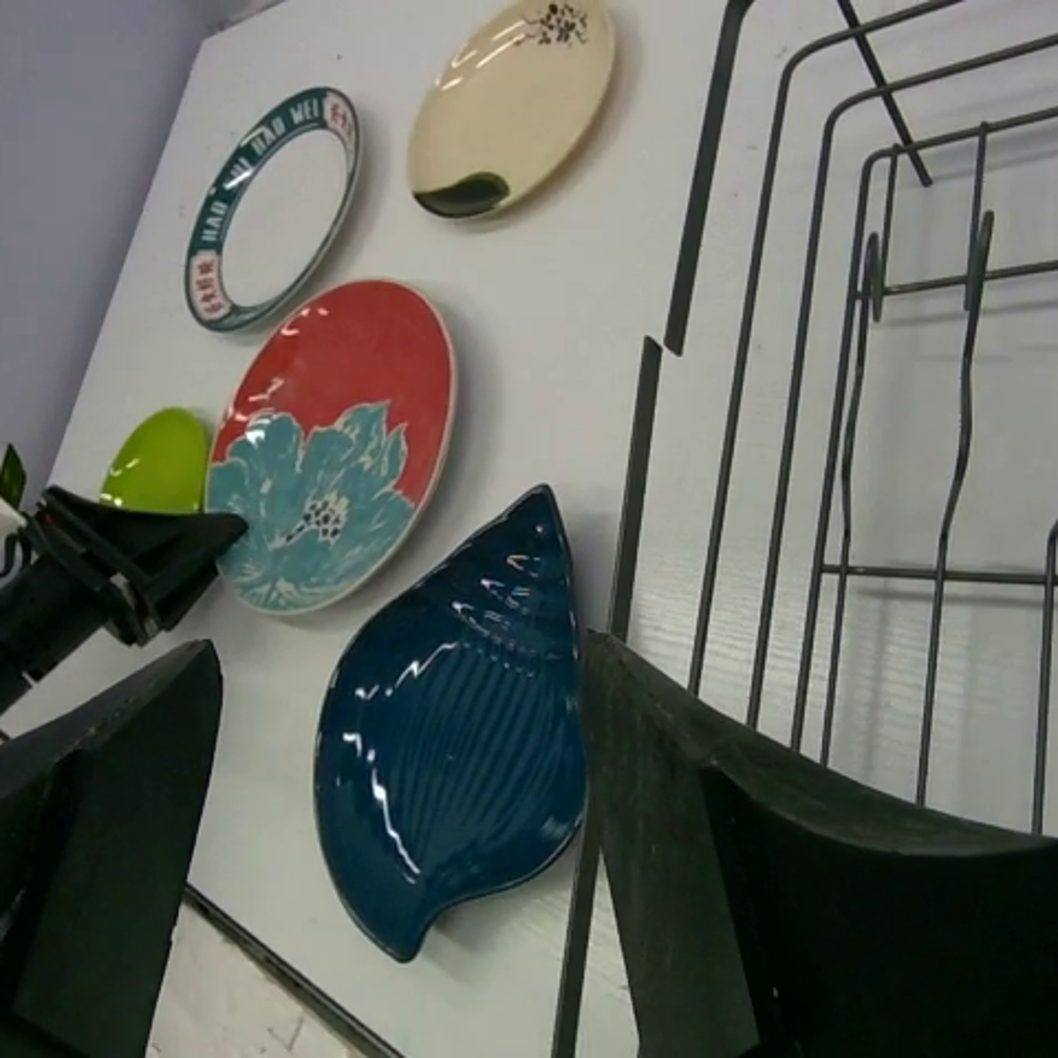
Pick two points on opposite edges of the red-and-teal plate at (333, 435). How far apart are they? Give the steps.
Physical size ≈ 21.2 cm
Edge pixels: (251, 607), (410, 289)
Apparent size = sqrt((410 - 251)^2 + (607 - 289)^2) = 356 px
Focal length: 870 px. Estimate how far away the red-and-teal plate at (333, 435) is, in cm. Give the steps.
Distance = focal length * physical size / apparent size = 870 * 21.2 / 356 = 51.8 cm
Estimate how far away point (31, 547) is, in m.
0.535
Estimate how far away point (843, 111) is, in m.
0.375
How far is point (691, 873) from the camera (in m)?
0.087
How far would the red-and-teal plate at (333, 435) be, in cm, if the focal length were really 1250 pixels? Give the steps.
Distance = focal length * physical size / apparent size = 1250 * 21.2 / 356 = 74.4 cm
